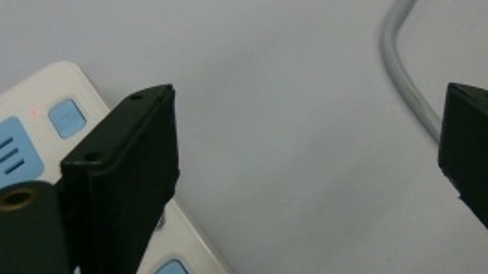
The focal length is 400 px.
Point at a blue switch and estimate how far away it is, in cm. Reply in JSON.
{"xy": [65, 114], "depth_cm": 16.6}
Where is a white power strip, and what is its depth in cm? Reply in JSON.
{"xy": [6, 146], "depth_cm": 16.0}
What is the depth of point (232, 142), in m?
0.19
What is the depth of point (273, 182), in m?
0.18
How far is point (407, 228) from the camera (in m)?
0.16
